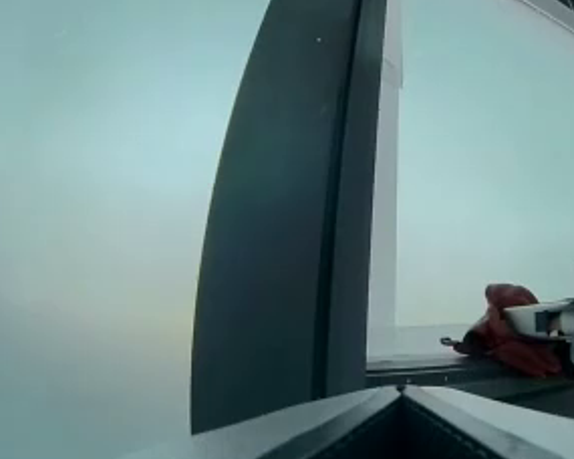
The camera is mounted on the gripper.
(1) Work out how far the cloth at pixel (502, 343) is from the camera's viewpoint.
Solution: Approximately 24.4 centimetres
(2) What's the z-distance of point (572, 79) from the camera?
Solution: Approximately 41.5 centimetres
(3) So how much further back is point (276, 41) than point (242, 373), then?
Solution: Approximately 5.6 centimetres
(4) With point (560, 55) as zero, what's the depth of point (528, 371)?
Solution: Approximately -21.0 centimetres
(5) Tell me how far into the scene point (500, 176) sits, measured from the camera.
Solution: Approximately 34.9 centimetres
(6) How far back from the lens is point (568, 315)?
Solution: Approximately 17.1 centimetres
